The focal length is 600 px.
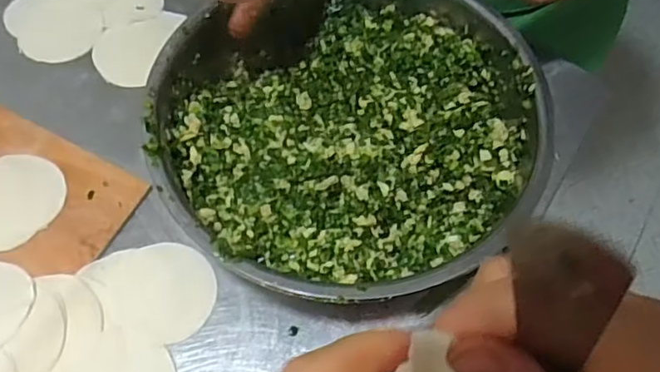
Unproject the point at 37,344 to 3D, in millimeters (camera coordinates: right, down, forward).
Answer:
(-200, 108, 408)

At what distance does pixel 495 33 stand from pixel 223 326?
0.998 feet

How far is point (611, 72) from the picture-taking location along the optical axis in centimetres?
128.8

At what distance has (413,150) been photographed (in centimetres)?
44.9

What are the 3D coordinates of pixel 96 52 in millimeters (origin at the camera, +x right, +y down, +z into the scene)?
(-215, -122, 546)

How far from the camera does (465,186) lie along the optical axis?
452 mm

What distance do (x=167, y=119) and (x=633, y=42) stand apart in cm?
124.5

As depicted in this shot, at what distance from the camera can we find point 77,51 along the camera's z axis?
21.55 inches

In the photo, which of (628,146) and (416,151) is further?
(628,146)

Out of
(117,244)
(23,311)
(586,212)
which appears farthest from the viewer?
(586,212)

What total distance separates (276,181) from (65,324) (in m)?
0.18

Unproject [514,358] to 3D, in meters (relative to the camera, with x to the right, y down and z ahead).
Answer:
(0.051, 0.048, 0.168)

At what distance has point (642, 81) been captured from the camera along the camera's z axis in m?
1.31

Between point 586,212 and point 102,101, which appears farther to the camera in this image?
point 586,212

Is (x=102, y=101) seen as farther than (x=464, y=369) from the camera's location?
Yes

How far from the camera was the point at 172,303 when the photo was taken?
0.44 meters

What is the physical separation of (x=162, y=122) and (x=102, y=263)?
12.0 cm

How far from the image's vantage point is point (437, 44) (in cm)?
48.1

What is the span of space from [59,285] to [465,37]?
1.192 feet

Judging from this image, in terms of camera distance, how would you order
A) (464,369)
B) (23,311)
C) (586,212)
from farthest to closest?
(586,212), (23,311), (464,369)

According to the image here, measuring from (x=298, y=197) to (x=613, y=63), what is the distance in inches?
43.41

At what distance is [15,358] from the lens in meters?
0.40

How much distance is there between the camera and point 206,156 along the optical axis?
1.473ft
